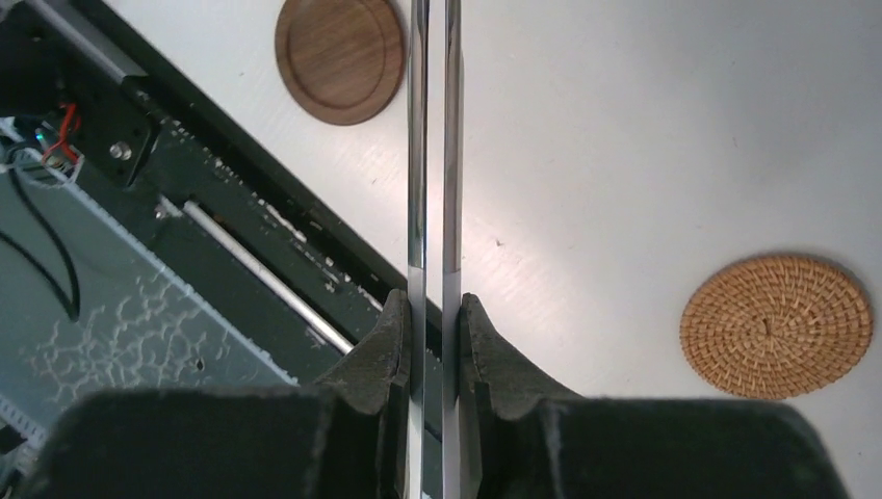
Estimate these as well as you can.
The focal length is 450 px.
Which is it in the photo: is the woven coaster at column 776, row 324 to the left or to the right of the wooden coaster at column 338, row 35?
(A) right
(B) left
(A) right
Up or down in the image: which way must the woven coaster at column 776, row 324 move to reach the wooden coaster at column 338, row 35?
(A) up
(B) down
(A) up
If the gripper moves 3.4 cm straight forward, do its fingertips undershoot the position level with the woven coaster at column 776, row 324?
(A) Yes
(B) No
(A) Yes
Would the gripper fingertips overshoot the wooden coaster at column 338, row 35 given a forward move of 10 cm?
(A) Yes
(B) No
(B) No
